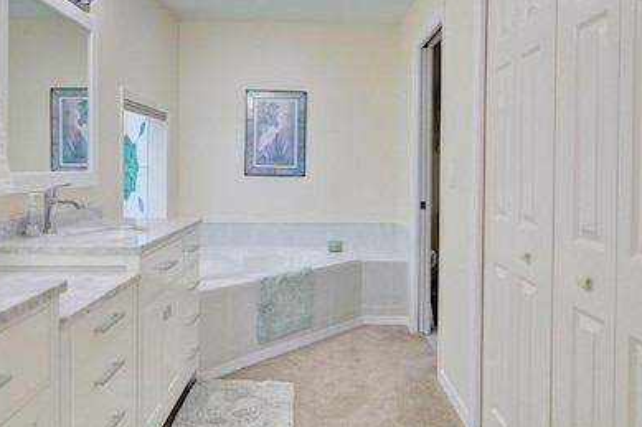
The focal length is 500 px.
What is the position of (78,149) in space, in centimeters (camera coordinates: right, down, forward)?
(-110, -30, 226)

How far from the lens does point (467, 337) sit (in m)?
2.25

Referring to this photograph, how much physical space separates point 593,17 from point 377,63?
9.82 feet

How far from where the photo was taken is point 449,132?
99.2 inches

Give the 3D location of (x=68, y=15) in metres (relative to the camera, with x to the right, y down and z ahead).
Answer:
(-1.09, -0.86, 2.08)

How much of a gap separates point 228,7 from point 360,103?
1.30 meters

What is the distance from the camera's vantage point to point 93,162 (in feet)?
7.91

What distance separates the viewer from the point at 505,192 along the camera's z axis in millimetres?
1831

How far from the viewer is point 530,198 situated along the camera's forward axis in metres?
1.63

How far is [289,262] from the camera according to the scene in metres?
3.94

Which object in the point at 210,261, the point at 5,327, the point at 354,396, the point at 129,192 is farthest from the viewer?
the point at 210,261

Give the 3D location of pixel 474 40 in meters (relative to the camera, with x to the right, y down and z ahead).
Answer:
(0.65, -0.73, 2.02)

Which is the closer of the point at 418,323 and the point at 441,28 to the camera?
the point at 441,28

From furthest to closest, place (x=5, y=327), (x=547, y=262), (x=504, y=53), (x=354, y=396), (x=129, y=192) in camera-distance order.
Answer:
(x=129, y=192), (x=354, y=396), (x=504, y=53), (x=547, y=262), (x=5, y=327)

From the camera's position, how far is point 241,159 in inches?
163

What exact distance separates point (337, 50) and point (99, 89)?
2148 mm

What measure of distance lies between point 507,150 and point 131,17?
2.33 metres

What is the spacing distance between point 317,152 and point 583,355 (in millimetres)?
3034

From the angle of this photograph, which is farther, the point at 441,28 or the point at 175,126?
the point at 175,126

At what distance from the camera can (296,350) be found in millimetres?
3255

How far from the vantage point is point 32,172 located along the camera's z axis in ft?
6.27

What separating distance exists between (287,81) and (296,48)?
284mm

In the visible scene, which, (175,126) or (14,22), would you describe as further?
(175,126)
